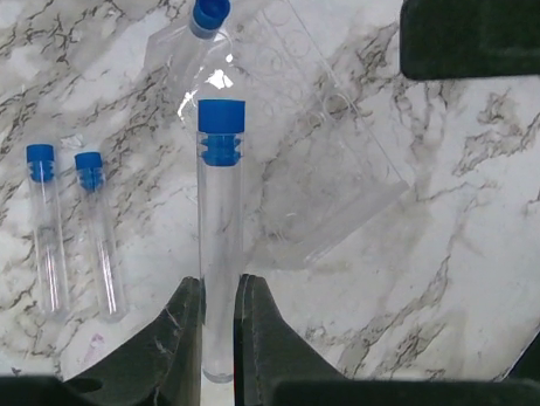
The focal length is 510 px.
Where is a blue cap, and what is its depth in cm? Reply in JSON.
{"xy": [219, 112], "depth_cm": 13.2}
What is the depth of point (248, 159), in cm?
27.9
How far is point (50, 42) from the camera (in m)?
0.26
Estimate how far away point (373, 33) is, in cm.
30.8
